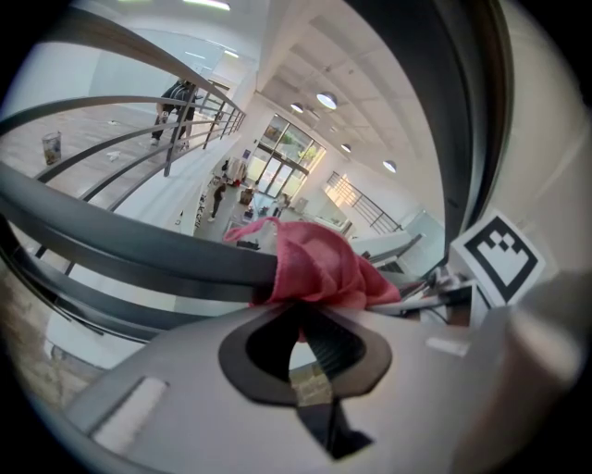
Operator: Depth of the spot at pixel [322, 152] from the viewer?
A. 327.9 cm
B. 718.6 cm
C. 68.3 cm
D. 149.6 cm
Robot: B
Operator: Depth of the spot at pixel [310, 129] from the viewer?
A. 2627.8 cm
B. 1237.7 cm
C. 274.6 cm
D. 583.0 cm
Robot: D
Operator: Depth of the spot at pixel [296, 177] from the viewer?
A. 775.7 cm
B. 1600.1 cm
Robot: A
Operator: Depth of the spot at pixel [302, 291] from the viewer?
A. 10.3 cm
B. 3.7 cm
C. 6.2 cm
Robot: A
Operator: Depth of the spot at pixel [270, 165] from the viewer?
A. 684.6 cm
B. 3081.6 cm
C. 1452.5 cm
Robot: A
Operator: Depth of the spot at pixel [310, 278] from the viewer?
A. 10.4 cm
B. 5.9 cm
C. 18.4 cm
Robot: A
